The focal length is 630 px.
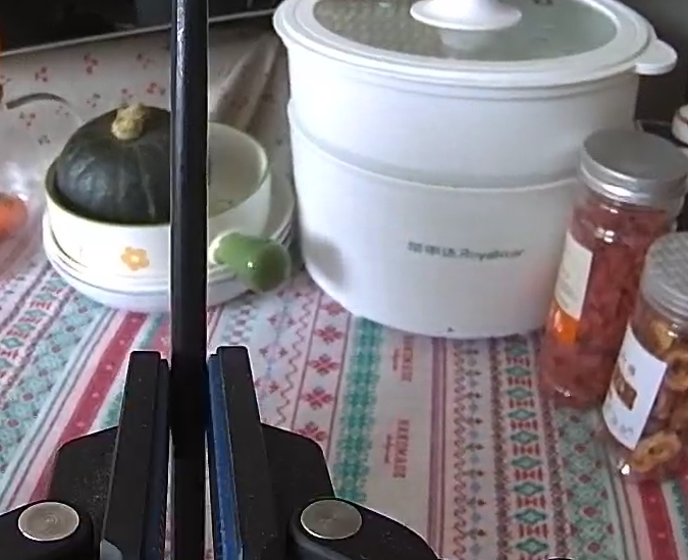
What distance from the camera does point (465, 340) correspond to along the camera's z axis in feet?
1.57

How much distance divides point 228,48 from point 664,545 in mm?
577

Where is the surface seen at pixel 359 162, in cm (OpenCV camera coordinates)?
(0.9, -6.5, 41.6)

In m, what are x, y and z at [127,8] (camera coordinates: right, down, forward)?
(-0.184, -0.235, 0.603)

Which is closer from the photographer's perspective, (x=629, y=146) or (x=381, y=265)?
(x=629, y=146)

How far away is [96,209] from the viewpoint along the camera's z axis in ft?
1.49

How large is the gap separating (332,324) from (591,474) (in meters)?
0.19

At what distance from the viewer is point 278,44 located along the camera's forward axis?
0.73 meters

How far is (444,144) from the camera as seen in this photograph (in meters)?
0.39

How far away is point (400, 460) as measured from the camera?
0.40m

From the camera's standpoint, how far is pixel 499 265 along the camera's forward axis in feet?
1.40

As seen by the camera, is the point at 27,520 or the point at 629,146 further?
the point at 629,146

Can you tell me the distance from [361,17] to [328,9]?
0.095 feet

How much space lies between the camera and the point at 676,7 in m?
0.57

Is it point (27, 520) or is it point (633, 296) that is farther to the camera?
point (633, 296)

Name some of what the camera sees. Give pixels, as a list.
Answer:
- black chopstick (187, 11)

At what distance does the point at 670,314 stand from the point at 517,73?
0.455 ft

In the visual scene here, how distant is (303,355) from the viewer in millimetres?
465
